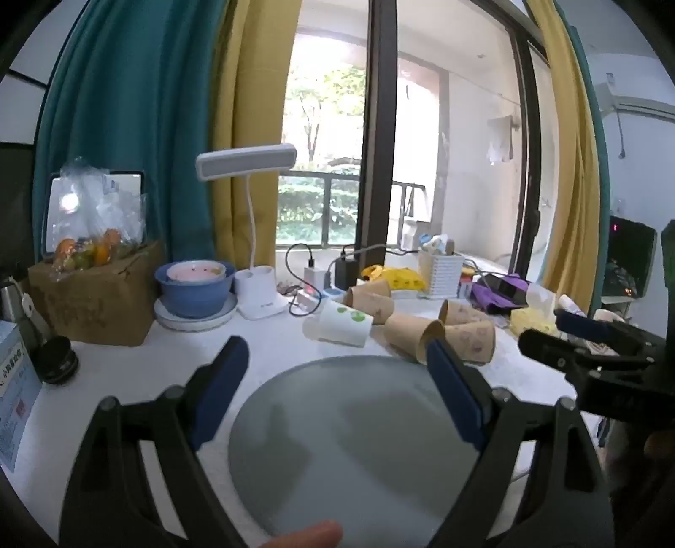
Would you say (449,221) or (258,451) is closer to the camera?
(258,451)

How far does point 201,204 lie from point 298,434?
1.456 ft

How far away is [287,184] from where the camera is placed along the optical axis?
78.61 inches

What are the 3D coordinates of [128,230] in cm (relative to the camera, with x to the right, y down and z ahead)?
(-39.0, -7.9, 36.6)

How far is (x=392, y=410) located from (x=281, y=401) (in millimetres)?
137

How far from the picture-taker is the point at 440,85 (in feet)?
5.374

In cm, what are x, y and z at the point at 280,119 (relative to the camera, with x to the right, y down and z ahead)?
(-11.0, -30.5, 44.2)

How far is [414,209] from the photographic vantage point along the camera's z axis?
2.338 m

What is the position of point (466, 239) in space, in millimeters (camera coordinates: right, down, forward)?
(1286, -327, 2299)

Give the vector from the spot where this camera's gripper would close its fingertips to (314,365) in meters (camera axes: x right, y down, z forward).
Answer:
(-0.032, 0.102, 0.231)

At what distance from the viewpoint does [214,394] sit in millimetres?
76

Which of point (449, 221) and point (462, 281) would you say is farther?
point (449, 221)

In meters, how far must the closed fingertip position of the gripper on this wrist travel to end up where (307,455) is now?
0.170

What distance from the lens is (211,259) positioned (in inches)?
20.29

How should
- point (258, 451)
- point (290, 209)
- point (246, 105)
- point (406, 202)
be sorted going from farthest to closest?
point (406, 202) → point (290, 209) → point (246, 105) → point (258, 451)

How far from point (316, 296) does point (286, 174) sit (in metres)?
1.692

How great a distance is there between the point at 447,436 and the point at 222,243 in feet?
1.698

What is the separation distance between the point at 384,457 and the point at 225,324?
0.361 metres

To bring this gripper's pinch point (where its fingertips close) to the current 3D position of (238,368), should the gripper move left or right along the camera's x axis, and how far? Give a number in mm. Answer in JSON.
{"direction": "left", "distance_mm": 41}

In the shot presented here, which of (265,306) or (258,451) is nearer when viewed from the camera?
(258,451)

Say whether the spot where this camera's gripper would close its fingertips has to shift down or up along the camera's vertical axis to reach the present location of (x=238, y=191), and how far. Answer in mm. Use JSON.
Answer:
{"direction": "up", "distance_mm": 196}

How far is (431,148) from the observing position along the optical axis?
79.97 inches

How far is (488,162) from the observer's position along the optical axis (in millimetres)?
1735

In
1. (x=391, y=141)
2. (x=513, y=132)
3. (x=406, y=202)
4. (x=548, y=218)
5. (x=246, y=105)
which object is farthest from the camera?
(x=406, y=202)

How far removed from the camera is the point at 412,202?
2.332 metres

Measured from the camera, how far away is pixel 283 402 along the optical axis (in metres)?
0.282

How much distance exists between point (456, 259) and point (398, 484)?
1.797 ft
